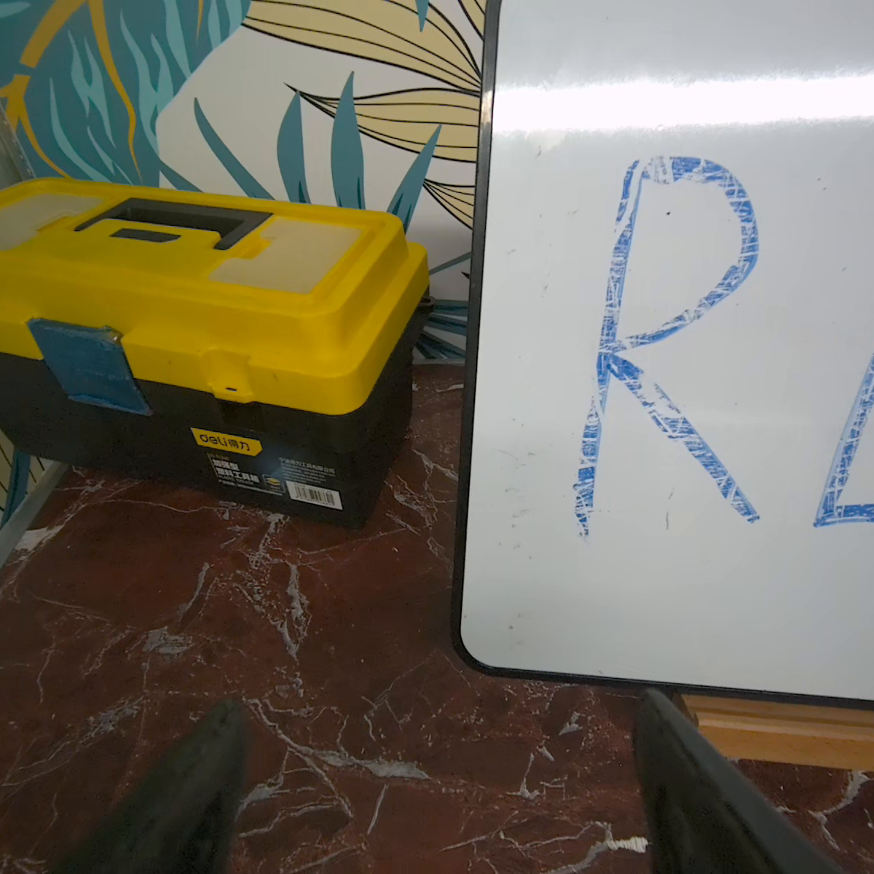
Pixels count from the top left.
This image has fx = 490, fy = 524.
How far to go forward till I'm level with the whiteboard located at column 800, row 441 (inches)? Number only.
5.3

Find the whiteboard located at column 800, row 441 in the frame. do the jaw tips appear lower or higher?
Lower

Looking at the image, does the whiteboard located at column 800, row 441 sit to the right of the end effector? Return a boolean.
True

